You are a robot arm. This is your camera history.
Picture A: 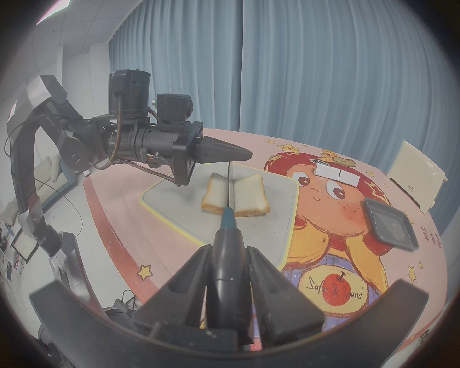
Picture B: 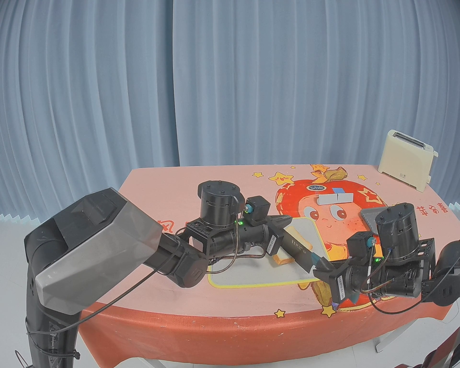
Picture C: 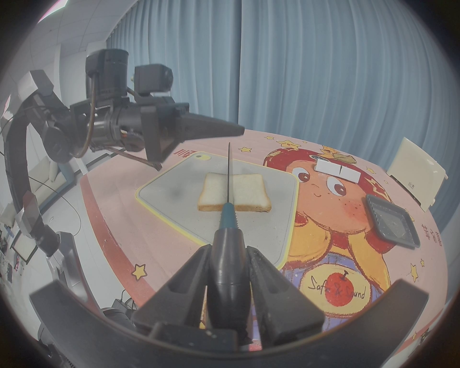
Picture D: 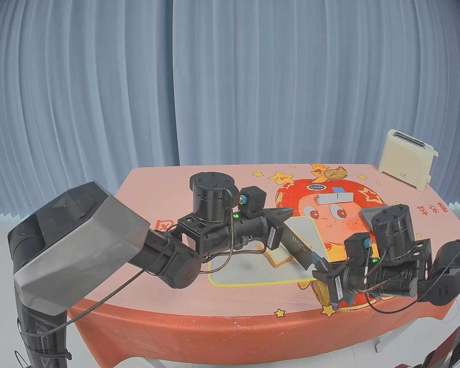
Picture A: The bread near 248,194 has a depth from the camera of 0.190m.
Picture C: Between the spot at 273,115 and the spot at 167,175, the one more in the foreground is the spot at 167,175.
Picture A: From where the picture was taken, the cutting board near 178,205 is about 0.187m away.
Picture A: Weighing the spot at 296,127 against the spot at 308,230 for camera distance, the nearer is the spot at 308,230.
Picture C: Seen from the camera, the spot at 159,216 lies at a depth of 0.160m.
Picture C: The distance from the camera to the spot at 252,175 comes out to 0.218m.
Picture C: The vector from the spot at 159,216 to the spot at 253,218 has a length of 0.130m.
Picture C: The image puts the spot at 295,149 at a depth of 0.357m.
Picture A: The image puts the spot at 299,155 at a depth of 0.351m.
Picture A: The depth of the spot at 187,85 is 1.035m.
